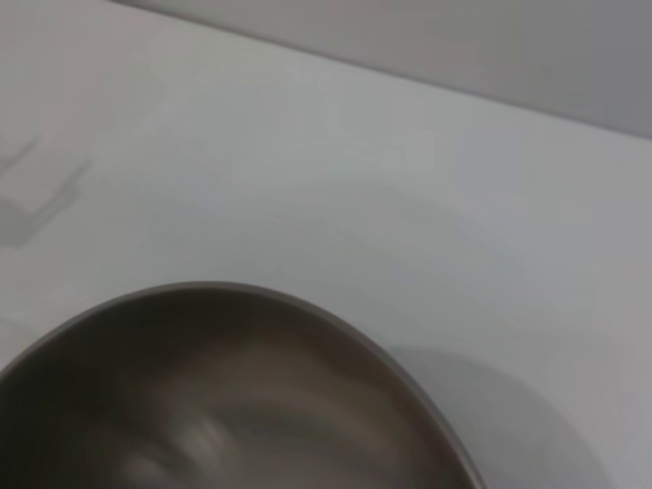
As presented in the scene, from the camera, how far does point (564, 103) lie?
40.9 cm

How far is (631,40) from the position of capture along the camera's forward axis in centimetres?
34.8

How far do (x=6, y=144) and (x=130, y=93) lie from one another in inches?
4.04

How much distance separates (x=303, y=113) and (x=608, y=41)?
205 millimetres

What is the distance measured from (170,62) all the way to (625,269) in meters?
0.375

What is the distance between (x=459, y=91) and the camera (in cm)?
44.2

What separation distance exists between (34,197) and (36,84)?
0.129 m

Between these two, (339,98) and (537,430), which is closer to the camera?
(537,430)

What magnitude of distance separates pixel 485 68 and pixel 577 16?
0.075 metres

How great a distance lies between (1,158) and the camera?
18.77 inches

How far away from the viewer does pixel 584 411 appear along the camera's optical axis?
30.8 cm

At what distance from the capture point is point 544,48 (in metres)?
0.379

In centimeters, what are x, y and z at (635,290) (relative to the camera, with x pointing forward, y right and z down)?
(34.0, 16.5, 2.5)

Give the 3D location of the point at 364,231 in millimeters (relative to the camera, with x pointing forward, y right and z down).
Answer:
(388, 20, -9)

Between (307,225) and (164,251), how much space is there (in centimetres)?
9.5

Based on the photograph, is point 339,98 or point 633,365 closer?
point 633,365

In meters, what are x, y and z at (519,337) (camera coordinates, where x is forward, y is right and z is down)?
(0.332, 0.100, 0.049)

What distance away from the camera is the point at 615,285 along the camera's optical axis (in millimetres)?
342

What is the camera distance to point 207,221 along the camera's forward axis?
0.410m

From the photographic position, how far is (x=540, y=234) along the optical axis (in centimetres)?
36.8

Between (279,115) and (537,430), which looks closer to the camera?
(537,430)
